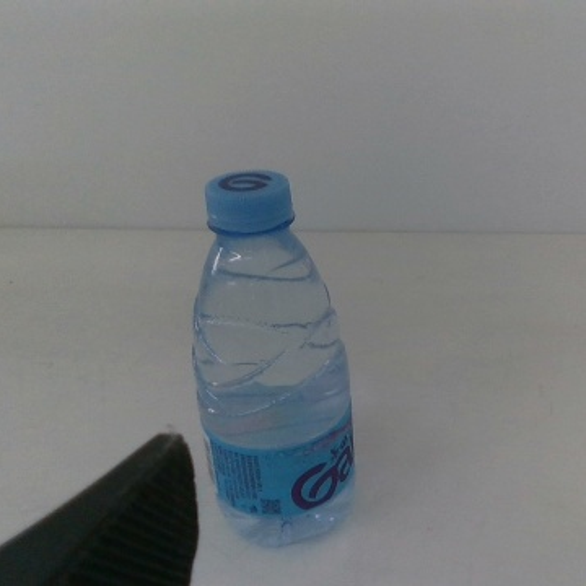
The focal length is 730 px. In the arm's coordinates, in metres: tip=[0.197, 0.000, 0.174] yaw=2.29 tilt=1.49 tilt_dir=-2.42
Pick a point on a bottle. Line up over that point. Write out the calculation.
Bottle: at (271, 363)
Where the gripper would land: below the picture
Offset right in the picture ≈ -0.050 m
Offset up in the picture ≈ 0.152 m
Picture right, in the arm's axes = (cos(yaw), sin(yaw)) = (cos(2.29), sin(2.29)) = (-0.659, 0.752)
Picture up, in the arm's axes = (-sin(yaw), cos(yaw)) = (-0.752, -0.659)
Move = offset right · picture right + offset up · picture up = -0.050 · (-0.659, 0.752) + 0.152 · (-0.752, -0.659) = (-0.081, -0.138) m
Target = tip + move = (0.197, 0.000) + (-0.081, -0.138) = (0.116, -0.138) m
Distance to move = √((-0.081)² + (-0.138)²) = 0.160 m
Lined up already (within 0.02 m)? 0.160 ≥ 0.02, so no
